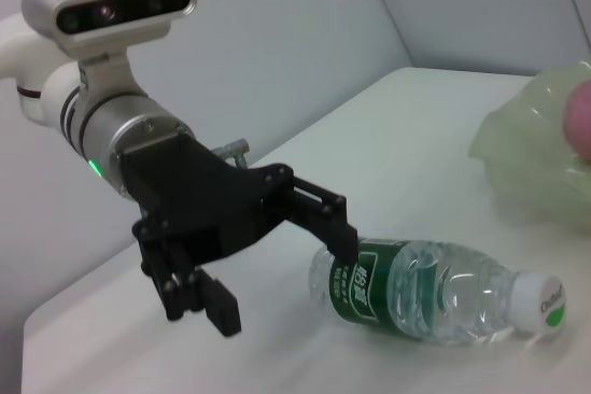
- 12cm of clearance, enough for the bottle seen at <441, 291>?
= Yes
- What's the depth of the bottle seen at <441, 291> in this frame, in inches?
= 15.1
